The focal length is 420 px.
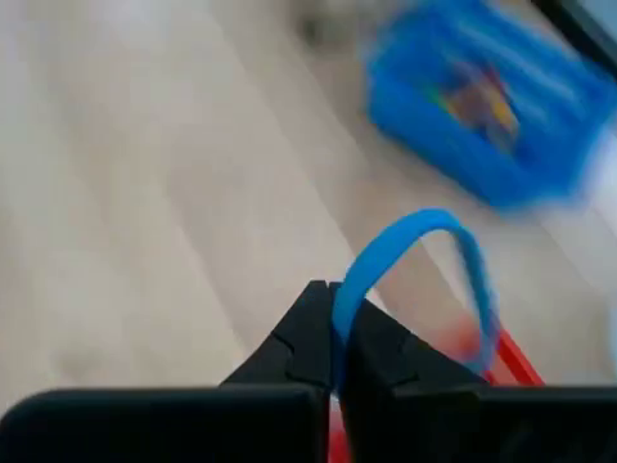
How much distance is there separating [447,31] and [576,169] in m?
0.145

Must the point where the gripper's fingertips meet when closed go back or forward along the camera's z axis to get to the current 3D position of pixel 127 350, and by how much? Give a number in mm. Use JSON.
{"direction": "forward", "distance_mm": 128}

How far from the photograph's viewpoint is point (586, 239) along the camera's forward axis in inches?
12.41

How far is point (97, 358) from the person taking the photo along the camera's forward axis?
0.765 ft

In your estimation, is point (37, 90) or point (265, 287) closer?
point (265, 287)

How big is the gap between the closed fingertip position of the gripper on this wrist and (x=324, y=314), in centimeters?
2.5

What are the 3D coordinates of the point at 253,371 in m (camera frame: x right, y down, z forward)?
(-0.008, 0.021, 0.062)

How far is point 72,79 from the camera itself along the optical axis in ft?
0.970

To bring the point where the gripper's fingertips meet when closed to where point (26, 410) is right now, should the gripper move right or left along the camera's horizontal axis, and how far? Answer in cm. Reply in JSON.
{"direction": "left", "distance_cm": 3.0}

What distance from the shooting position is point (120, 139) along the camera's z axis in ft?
0.933

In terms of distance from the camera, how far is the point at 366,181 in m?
0.303

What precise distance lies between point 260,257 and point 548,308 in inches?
7.84

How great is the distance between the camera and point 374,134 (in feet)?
1.049

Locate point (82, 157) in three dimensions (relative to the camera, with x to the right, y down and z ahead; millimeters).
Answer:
(-153, -50, 275)

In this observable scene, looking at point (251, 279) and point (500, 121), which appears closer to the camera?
point (251, 279)

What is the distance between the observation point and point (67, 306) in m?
0.240

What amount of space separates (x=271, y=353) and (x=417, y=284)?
0.227 m

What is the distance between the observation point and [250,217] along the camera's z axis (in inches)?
10.98

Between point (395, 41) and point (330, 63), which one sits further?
point (330, 63)

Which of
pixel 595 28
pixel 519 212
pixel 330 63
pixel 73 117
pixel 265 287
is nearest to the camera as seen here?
pixel 265 287

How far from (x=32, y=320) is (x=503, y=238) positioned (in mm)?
311

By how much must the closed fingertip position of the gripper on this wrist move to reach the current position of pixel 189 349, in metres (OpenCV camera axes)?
(-0.076, 0.051, 0.134)

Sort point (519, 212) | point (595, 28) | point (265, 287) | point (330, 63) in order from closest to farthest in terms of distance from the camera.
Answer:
point (265, 287) → point (519, 212) → point (330, 63) → point (595, 28)

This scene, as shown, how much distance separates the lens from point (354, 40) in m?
0.351

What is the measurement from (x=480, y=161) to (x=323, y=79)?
0.137m

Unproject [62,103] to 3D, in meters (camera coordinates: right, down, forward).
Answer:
(-0.175, -0.091, 0.287)

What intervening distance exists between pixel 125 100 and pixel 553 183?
0.292 m
